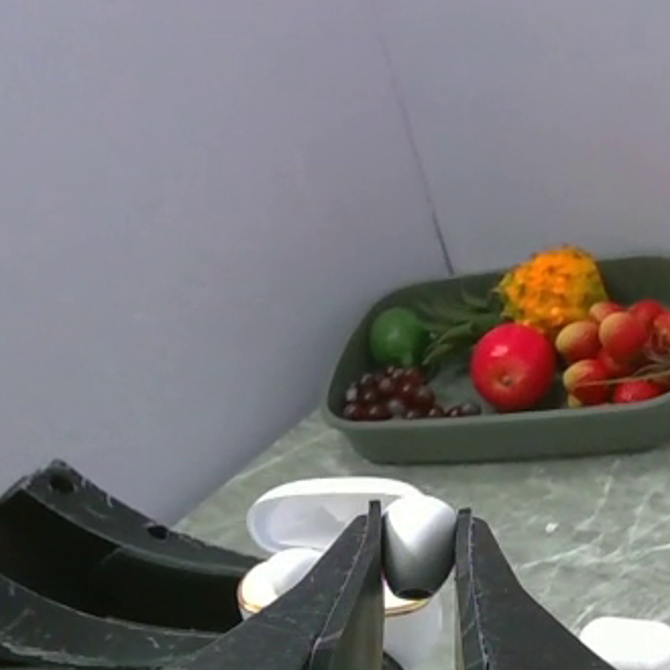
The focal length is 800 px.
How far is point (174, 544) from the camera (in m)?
0.241
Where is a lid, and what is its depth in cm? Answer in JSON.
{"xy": [308, 512], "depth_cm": 22.2}
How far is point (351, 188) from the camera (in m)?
0.865
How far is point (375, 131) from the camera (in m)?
0.869
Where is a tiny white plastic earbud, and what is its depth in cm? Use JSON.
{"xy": [418, 522], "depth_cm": 14.0}
